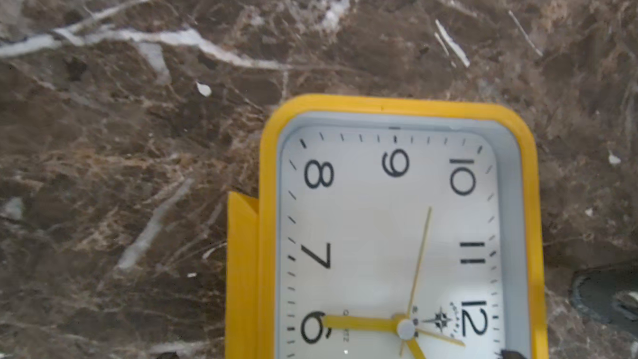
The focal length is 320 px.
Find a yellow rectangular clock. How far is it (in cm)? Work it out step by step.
Pixel: (385, 290)
Edge pixels: (227, 285), (543, 285)
Apparent size = 543 - 227 = 316 px
True size ~ 10.9 cm
Distance from the camera = focal length * true size / apparent size = 320 * 10.9 / 316 = 11.0 cm
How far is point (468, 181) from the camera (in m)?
0.125
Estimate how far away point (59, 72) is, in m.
0.128
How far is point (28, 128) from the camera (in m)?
0.124
